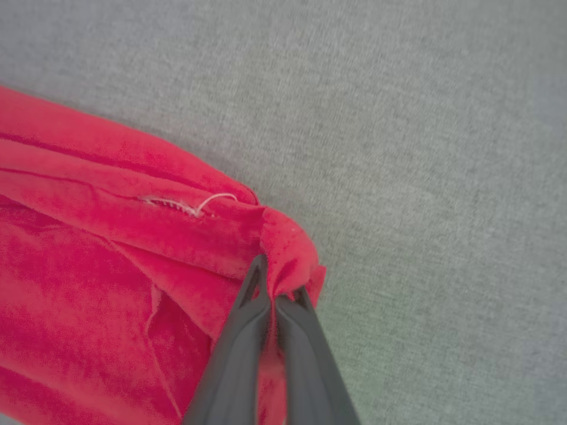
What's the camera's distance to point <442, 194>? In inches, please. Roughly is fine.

5 inches

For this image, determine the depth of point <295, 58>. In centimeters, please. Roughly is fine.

14 centimeters

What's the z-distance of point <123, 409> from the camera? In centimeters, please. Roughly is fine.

11 centimeters

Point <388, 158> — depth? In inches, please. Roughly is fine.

5 inches

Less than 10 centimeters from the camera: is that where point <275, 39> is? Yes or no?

No

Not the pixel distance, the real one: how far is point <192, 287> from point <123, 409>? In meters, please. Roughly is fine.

0.06 meters

